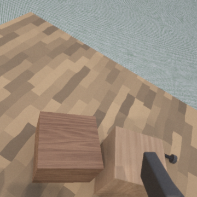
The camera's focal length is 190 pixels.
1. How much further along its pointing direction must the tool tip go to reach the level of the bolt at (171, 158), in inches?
about 4.5 inches
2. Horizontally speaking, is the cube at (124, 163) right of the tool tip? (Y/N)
Y
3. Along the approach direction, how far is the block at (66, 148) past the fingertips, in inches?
about 2.1 inches
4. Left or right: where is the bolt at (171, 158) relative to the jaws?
right
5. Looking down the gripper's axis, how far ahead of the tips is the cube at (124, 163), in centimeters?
about 4.4 centimeters
